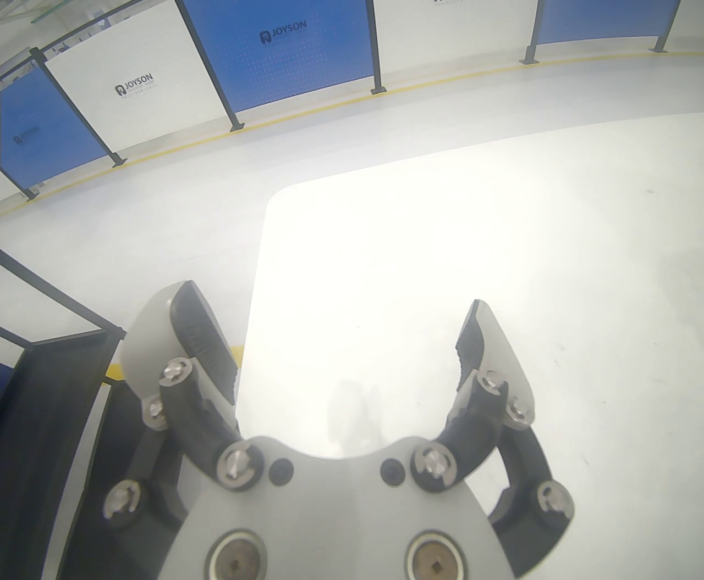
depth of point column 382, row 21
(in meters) The depth is 2.15 m.
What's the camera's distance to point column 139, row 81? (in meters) Around 2.41 m.
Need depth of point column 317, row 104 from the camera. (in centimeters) Its depth is about 265 cm.
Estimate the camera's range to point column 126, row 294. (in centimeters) It's about 163 cm away.
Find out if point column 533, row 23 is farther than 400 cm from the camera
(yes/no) No
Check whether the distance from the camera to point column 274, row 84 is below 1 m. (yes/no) No
